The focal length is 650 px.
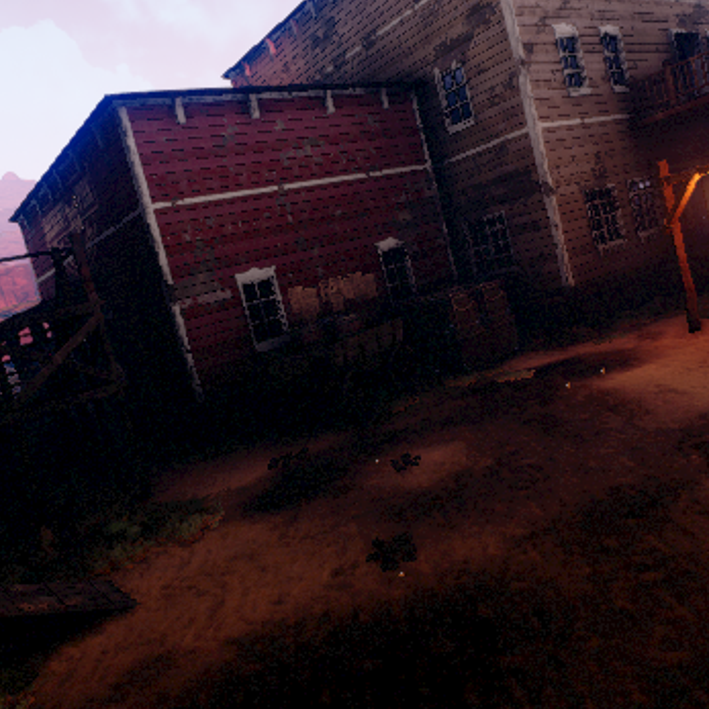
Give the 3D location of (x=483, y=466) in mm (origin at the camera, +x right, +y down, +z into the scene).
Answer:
(1614, 1426, 8466)

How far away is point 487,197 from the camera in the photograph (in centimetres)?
1682

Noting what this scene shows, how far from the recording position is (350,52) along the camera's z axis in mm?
19079

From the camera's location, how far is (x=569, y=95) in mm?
16190

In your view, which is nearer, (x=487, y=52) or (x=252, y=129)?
(x=252, y=129)

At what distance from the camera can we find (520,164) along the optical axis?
15875mm

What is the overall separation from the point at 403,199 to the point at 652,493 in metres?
11.5

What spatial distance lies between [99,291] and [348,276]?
6.21 m

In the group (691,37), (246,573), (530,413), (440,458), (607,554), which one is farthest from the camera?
(691,37)

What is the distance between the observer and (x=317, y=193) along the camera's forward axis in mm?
15036

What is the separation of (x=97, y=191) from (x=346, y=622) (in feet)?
39.3

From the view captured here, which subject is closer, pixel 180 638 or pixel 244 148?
pixel 180 638

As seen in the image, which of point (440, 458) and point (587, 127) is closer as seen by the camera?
point (440, 458)

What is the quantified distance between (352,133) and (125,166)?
5692 millimetres

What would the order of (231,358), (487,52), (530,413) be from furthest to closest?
(487,52) → (231,358) → (530,413)

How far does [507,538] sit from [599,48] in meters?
15.3

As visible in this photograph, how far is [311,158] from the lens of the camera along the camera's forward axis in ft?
49.2

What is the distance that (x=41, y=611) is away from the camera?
614 centimetres

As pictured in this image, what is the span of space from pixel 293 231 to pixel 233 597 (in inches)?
382

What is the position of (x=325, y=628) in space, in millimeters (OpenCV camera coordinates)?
(-250, 2260, 5438)

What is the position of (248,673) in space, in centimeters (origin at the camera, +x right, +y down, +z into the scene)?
(-83, 246, 504)

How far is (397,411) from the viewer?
1271cm

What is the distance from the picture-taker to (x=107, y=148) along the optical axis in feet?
43.0
